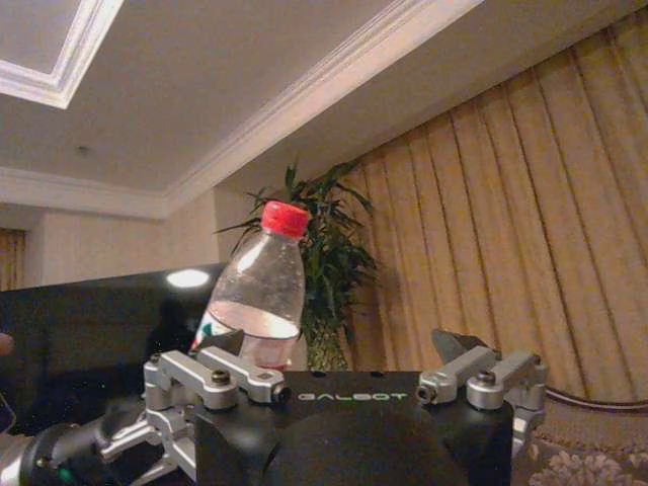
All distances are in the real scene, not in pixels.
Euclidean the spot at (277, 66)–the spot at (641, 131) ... 1.77 m
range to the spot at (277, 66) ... 2.11 m
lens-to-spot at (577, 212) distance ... 1.94 m
